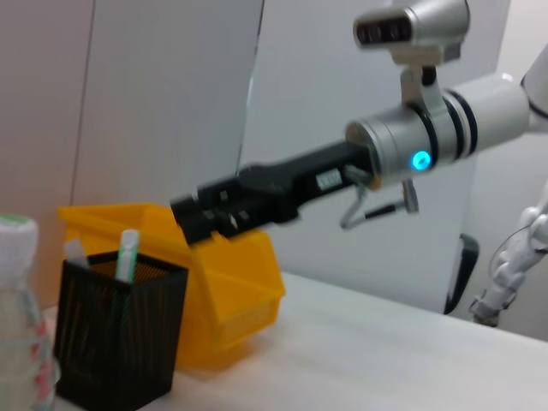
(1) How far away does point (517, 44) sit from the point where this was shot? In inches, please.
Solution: 91.7 in
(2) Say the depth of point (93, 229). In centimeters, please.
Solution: 53.7 cm
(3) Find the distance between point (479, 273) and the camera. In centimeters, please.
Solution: 243.7 cm
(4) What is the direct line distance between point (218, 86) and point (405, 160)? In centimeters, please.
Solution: 49.9 cm
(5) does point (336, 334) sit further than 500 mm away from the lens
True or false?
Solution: true
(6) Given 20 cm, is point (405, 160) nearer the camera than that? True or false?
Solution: false
